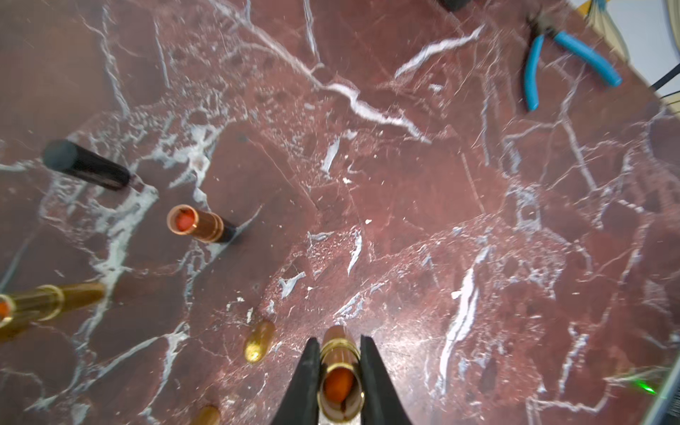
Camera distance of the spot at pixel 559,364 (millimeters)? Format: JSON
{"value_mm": 218}
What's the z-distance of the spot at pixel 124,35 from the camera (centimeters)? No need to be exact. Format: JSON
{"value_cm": 22}
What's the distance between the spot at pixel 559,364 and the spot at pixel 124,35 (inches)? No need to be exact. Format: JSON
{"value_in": 19}
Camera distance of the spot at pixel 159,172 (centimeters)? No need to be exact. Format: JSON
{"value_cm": 20}
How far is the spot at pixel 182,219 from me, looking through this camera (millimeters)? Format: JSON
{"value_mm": 141}
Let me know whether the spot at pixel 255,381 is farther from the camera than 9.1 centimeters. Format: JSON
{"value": true}
